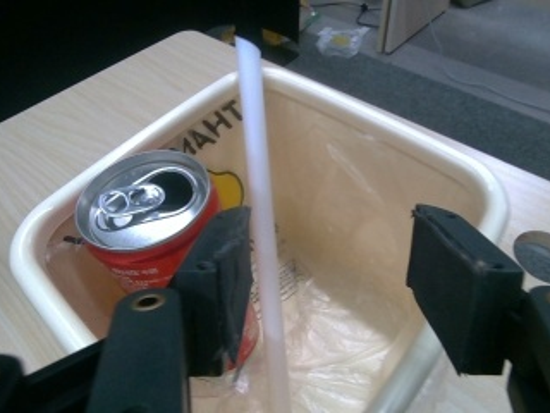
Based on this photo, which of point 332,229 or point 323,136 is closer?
point 323,136

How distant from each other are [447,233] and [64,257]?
16.0 centimetres

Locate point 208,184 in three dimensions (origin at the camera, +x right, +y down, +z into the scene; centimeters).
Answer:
(-2.7, -0.9, 15.5)

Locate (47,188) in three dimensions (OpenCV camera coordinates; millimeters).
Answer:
(-224, -18, 379)

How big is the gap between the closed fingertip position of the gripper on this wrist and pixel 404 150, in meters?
0.09

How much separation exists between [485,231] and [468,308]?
0.08m

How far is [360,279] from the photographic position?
26.8 cm

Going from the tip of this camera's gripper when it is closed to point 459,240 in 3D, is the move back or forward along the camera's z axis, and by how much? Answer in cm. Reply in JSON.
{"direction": "back", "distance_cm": 3.5}

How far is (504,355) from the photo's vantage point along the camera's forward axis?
0.228ft

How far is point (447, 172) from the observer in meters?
0.17

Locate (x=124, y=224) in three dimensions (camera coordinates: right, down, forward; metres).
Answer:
(-0.058, 0.007, 0.146)

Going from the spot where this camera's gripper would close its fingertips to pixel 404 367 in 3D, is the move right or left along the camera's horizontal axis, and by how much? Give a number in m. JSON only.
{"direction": "right", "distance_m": 0.024}

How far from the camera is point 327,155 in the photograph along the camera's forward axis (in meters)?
0.22

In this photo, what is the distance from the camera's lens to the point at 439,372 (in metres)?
0.24

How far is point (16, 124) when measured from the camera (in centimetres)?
45.1

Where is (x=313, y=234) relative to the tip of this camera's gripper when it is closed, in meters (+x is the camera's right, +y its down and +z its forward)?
(0.014, 0.012, 0.163)

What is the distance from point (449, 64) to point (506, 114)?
14.50 inches

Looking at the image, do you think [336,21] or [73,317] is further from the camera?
[336,21]

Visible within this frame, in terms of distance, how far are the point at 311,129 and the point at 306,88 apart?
2.4cm

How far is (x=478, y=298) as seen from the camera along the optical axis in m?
0.07

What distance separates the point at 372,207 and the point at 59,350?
0.804 ft

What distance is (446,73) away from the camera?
1548 millimetres

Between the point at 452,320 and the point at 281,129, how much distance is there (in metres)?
0.17

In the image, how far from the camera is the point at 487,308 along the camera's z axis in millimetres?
67

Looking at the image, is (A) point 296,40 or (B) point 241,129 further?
(A) point 296,40

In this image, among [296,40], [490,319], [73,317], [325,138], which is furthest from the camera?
[296,40]

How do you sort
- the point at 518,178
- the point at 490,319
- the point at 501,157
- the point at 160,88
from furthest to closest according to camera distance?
the point at 501,157, the point at 160,88, the point at 518,178, the point at 490,319
